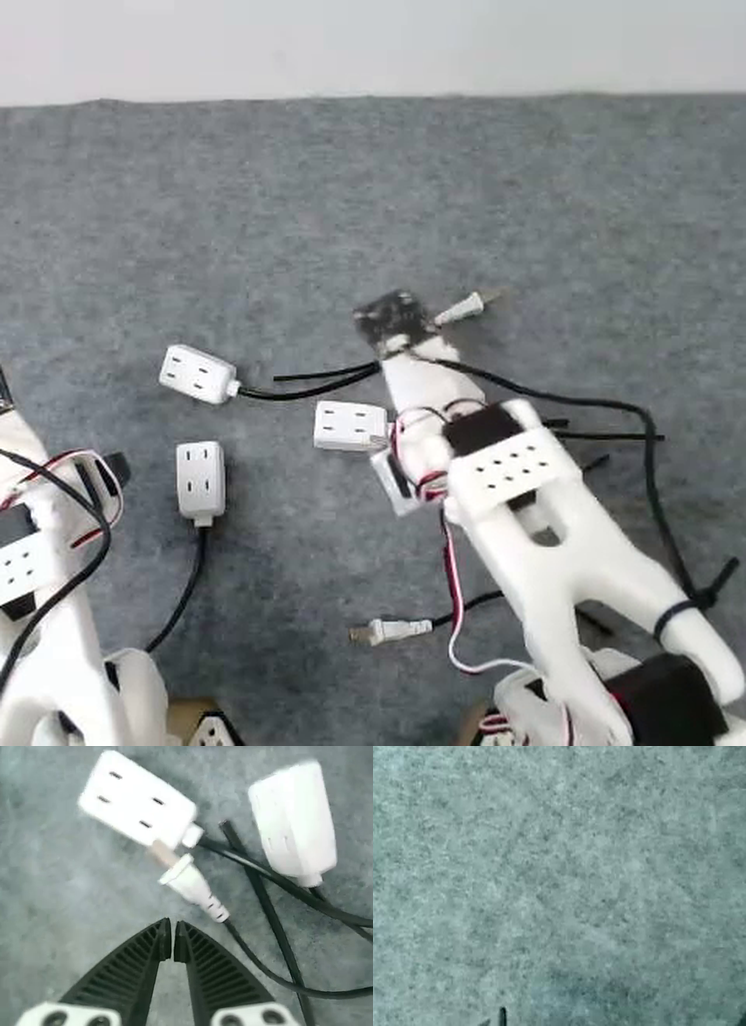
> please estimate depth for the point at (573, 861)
approximately 159 mm
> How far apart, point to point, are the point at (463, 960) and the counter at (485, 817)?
approximately 41 mm
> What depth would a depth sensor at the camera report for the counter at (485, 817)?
approximately 160 mm
